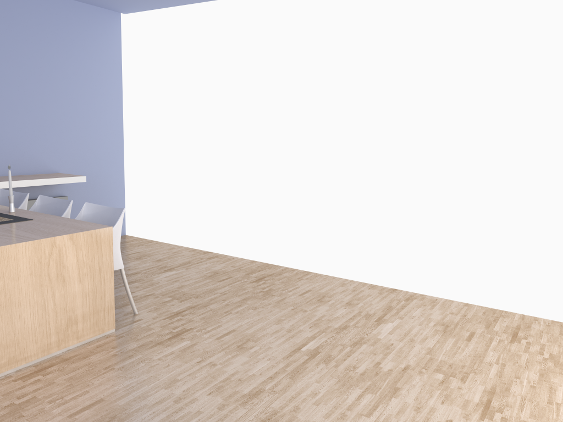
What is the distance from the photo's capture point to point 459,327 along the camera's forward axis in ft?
11.6

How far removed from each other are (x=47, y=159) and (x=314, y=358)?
380 centimetres

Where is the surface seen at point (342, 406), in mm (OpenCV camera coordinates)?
(309, 984, 2454)

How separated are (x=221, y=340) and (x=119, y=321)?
31.8 inches

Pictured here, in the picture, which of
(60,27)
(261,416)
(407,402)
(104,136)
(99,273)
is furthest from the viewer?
(104,136)

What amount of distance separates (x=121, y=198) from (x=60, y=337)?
11.1 ft

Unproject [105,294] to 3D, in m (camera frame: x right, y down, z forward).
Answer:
(-1.14, 0.54, 3.17)

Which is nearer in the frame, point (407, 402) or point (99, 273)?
point (407, 402)

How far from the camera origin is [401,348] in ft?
10.3

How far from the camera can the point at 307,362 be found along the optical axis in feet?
9.56

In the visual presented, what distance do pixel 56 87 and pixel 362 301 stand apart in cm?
389

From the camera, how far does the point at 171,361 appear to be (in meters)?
2.87

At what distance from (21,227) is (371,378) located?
2.31m

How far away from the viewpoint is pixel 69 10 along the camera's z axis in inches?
206

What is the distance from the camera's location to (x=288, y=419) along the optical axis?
7.64ft

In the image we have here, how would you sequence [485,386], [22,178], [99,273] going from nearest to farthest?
[485,386] → [99,273] → [22,178]

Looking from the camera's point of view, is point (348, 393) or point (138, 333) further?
point (138, 333)

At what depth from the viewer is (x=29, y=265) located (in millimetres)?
2713

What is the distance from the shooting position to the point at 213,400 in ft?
8.12

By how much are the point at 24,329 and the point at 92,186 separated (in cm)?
325

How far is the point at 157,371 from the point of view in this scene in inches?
108

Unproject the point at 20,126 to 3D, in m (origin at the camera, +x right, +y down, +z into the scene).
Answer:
(-2.64, -0.85, 4.93)

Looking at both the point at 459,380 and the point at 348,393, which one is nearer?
the point at 348,393
